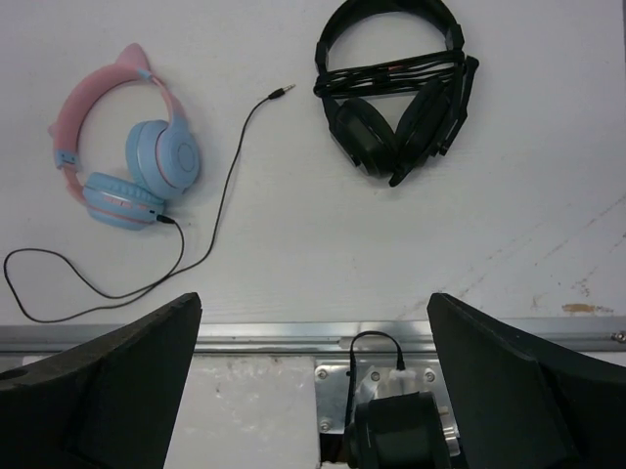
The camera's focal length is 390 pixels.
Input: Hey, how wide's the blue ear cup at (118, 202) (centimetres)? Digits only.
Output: 5.2
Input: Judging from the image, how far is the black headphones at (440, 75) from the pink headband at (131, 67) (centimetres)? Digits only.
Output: 37.7
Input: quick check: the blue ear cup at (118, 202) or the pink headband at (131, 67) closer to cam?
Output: blue ear cup
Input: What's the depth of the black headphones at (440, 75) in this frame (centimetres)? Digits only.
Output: 39.3
